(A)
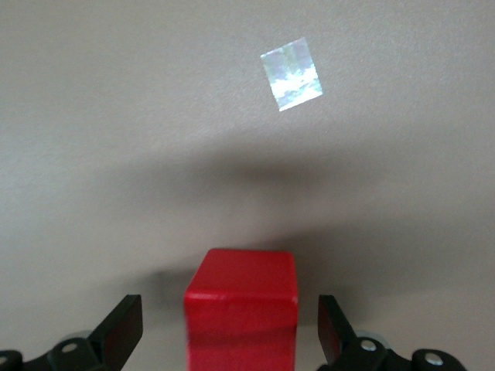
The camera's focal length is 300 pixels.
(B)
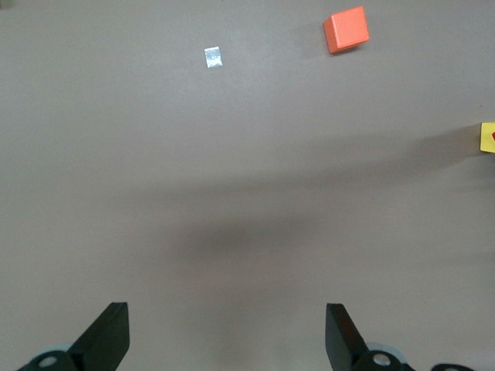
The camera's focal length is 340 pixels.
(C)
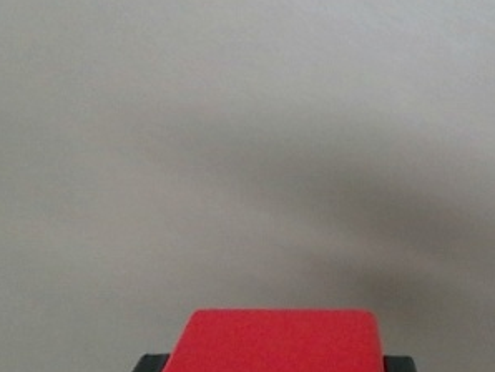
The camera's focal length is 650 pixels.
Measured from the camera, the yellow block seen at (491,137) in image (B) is 562 millimeters away.
